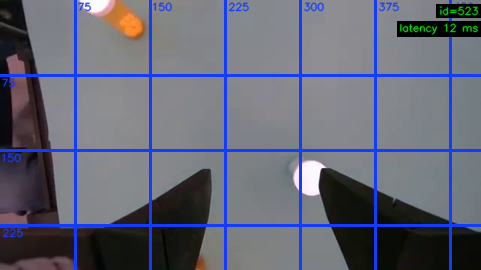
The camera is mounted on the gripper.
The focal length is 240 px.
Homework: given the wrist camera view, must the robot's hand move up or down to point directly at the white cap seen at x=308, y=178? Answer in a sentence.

To be aimed dead at the white cap seen at x=308, y=178, I should move in my camera view down.

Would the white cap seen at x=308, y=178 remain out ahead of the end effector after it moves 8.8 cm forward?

no

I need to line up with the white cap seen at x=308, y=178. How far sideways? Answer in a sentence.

Taken left-right from the claw, the white cap seen at x=308, y=178 is located 3.8 cm to the right.

